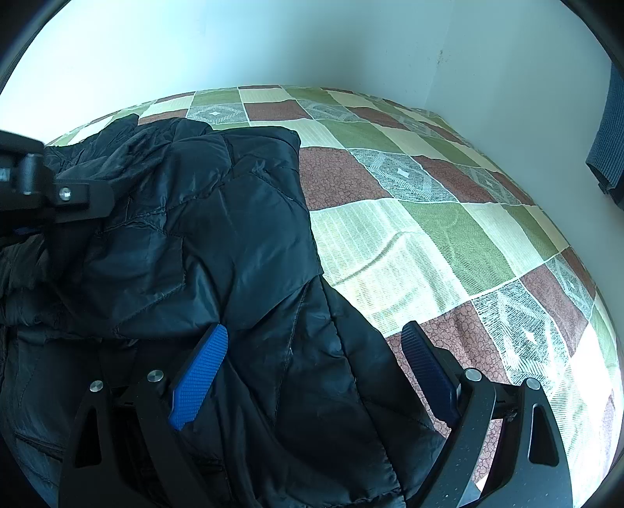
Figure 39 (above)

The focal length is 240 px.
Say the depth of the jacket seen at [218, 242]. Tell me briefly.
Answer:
Roughly 12 centimeters.
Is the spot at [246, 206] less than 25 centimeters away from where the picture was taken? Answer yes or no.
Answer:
Yes.
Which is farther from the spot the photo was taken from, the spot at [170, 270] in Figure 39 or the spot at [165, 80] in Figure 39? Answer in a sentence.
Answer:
That would be the spot at [165, 80] in Figure 39.
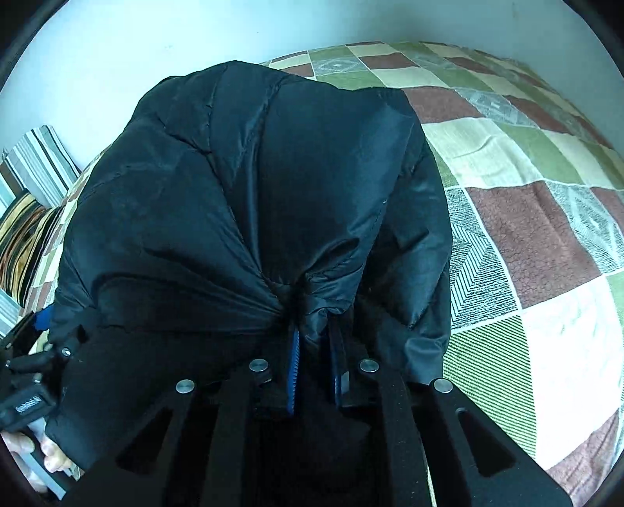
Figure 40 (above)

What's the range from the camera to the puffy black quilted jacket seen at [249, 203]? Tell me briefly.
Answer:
Maybe 12 centimeters.
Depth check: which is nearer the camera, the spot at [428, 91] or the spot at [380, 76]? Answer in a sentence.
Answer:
The spot at [428, 91] is in front.
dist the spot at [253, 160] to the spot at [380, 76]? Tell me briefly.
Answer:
Estimated: 34 centimeters.
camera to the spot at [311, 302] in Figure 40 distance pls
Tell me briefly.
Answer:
Looks like 11 centimeters.
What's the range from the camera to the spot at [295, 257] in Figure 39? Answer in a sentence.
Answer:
The spot at [295, 257] in Figure 39 sits about 12 centimeters away.
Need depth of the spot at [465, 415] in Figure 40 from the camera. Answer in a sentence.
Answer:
It's 5 centimeters away.
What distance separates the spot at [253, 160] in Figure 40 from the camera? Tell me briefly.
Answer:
Estimated at 12 centimeters.
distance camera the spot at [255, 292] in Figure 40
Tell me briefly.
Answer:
12 centimeters or so.
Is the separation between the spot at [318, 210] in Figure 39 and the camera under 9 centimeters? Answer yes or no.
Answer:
No.
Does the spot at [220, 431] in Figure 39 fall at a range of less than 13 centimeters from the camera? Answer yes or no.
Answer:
Yes.
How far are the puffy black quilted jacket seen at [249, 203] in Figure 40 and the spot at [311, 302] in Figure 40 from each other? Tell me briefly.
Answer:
Straight line: 6 centimeters.
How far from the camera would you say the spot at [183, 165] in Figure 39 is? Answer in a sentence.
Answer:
The depth is 14 centimeters.
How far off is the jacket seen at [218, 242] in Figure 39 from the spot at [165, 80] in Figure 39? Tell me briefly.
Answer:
Close to 62 centimeters.
